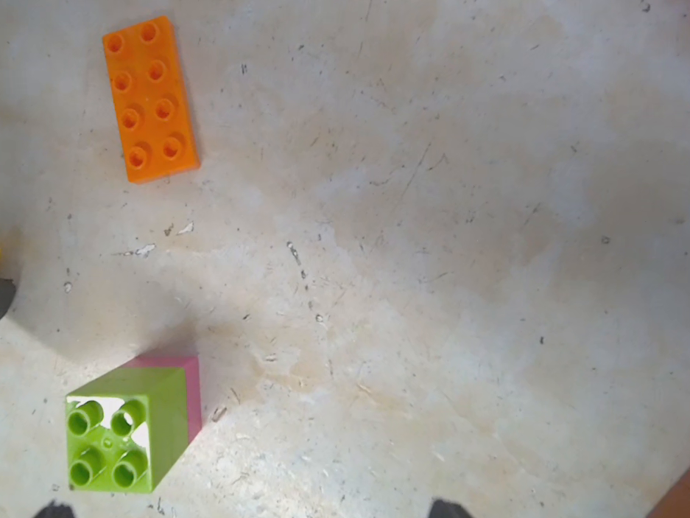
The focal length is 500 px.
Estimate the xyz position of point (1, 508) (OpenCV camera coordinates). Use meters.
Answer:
(-0.169, 0.114, 0.222)

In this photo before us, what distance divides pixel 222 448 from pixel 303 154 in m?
0.126

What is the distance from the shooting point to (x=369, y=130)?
0.694 feet

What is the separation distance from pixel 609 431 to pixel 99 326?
8.49 inches

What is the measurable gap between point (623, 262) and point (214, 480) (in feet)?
0.613

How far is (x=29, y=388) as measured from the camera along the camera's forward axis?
21.9 cm

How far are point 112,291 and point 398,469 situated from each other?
14.4cm

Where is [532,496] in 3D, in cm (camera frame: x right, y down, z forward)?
(7.1, 8.7, 21.9)

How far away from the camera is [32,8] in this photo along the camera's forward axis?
0.209 meters

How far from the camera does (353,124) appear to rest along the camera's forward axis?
21.1 centimetres

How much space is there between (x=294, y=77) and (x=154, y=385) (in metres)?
0.131

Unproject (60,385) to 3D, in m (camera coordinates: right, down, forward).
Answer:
(-0.136, 0.057, 0.219)

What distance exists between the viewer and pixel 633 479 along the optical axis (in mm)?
218

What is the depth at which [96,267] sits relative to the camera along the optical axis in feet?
0.708

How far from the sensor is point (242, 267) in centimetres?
21.5

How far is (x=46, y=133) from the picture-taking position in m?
0.213

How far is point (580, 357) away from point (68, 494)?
231 mm

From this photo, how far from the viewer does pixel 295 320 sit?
0.216 metres
